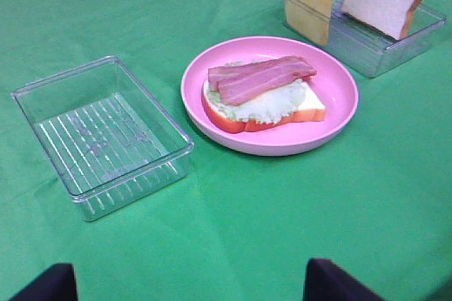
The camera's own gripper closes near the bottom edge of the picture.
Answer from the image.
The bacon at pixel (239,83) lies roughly 16.9 inches from the fingertips.
